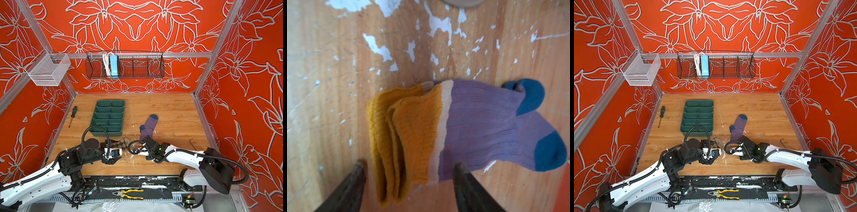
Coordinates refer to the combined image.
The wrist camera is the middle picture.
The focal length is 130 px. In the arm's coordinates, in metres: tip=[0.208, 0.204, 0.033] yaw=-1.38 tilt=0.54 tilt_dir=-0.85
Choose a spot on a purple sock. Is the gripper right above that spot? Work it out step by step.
Purple sock: at (486, 126)
Spot straight below the gripper: (397, 153)
Gap right in the image ≈ 0.093 m
Gap up in the image ≈ 0.009 m
Image right, in the arm's axes = (cos(yaw), sin(yaw)) = (cos(-1.38), sin(-1.38)) = (0.190, -0.982)
Image up, in the arm's axes = (-sin(yaw), cos(yaw)) = (0.982, 0.190)
Move = gap right × image right + gap up × image up = 0.093 × (0.190, -0.982) + 0.009 × (0.982, 0.190) = (0.027, -0.090) m
Target = tip + move = (0.208, 0.204) + (0.027, -0.090) = (0.235, 0.114) m
Length of the move = √(0.027² + (-0.090)²) = 0.094 m
Lined up (within 0.02 m)? 0.094 ≥ 0.02, so no
